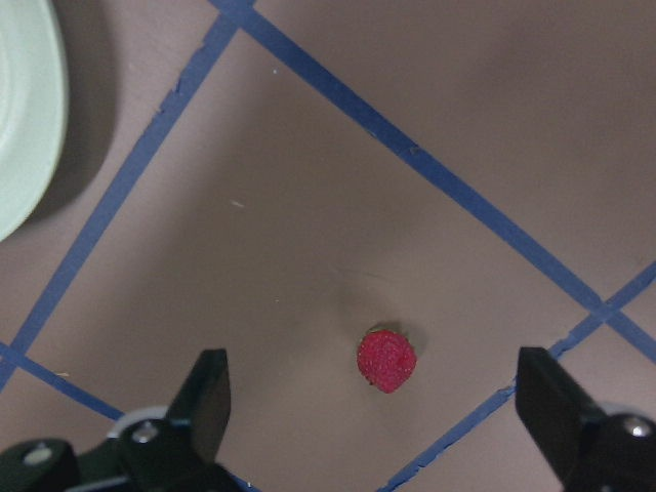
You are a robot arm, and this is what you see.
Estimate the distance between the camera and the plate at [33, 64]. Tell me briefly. 202 mm from the camera.
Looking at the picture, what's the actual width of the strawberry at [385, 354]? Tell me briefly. About 30 mm.
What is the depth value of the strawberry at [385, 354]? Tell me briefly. About 247 mm from the camera.
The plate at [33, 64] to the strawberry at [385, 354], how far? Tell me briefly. The distance is about 208 mm.
